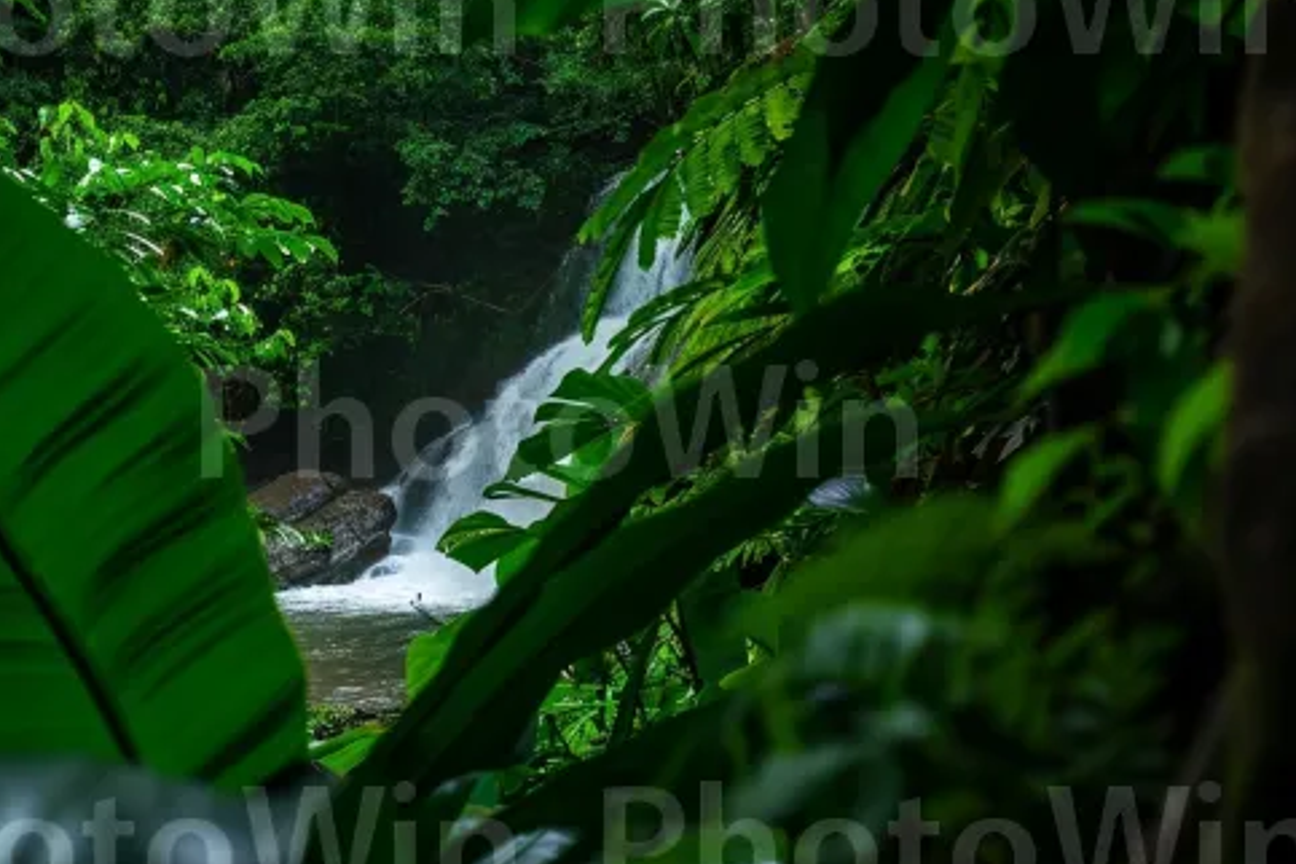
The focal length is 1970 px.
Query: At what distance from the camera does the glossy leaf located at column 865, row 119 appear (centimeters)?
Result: about 192.9 centimeters
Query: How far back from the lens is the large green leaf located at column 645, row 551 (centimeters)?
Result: about 196.4 centimeters
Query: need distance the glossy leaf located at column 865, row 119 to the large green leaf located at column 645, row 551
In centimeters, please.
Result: about 47.8 centimeters
